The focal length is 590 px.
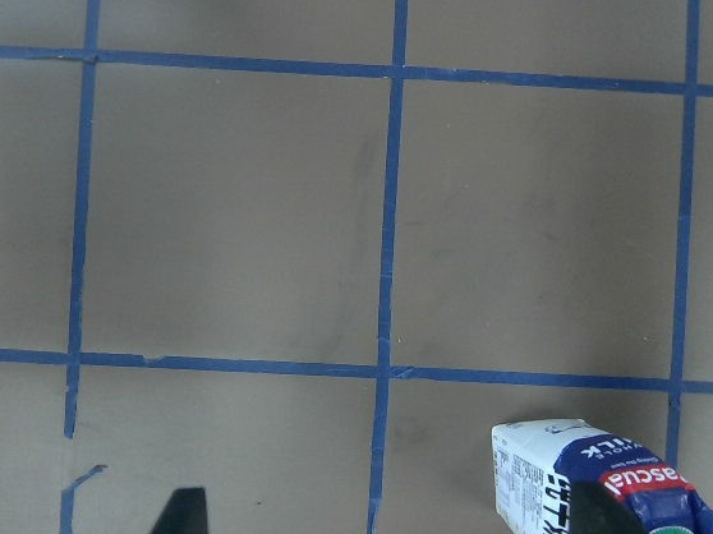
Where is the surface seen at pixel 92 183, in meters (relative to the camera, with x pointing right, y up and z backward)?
(-0.208, 0.066, -0.464)

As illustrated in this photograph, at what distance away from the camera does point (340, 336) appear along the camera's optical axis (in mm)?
472

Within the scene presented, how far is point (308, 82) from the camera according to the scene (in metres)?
0.472

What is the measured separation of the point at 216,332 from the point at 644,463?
309 mm

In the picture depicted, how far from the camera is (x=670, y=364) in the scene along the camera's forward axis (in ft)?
1.589

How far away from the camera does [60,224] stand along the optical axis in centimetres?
46.3

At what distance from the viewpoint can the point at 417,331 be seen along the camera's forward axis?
475 mm

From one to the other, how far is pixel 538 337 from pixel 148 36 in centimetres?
39.0

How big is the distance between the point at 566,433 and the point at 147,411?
0.313 meters

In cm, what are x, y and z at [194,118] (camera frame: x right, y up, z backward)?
(-12.7, 11.7, -46.8)

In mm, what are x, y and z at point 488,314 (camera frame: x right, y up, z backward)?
(106, -38, -478)

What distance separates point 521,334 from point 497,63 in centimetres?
21.6

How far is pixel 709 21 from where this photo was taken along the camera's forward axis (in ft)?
1.596

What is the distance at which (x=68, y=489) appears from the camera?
0.462 meters

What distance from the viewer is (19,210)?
18.15 inches

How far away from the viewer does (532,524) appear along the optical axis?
0.393 m

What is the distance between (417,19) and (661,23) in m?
0.196

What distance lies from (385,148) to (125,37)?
0.726ft
